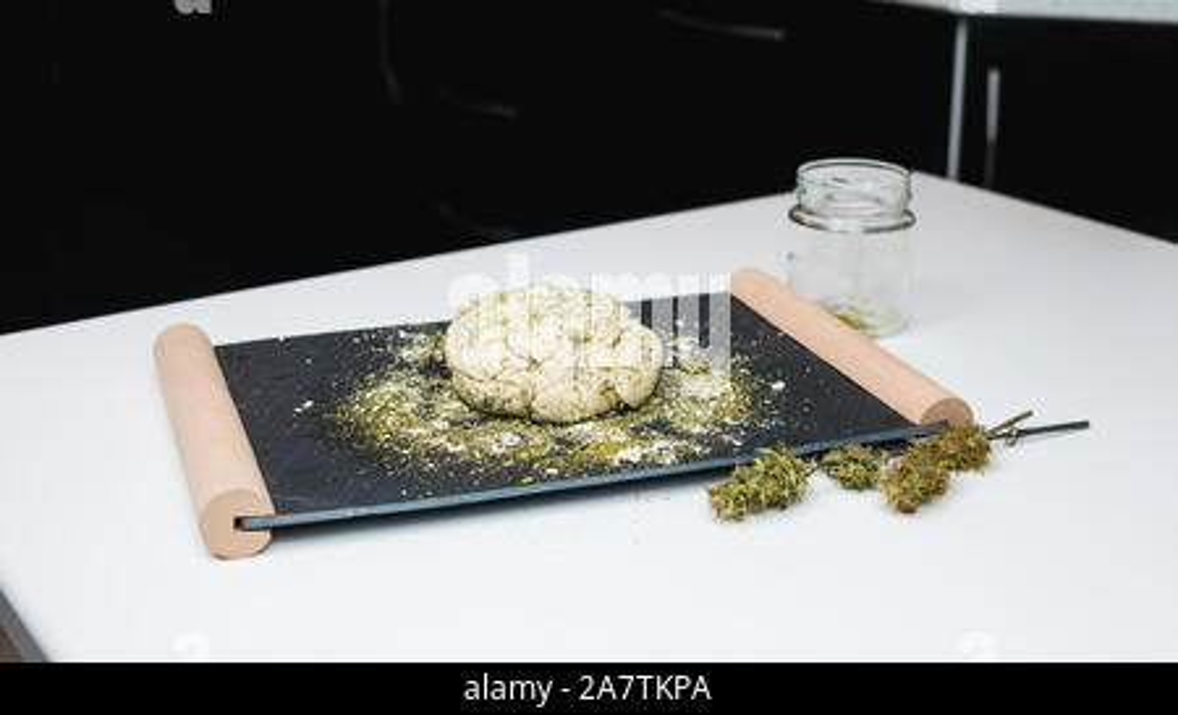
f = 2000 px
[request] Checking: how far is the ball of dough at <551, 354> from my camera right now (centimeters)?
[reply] About 93.1 centimeters.
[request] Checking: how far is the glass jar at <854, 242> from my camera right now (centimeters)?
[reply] About 108.3 centimeters.
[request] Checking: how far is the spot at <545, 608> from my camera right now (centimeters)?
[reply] About 81.4 centimeters.
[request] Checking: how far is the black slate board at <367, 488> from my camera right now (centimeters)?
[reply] About 86.8 centimeters.
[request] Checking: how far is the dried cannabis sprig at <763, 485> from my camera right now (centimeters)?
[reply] About 86.9 centimeters.
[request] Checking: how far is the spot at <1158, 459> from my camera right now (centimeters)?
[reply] About 92.1 centimeters.
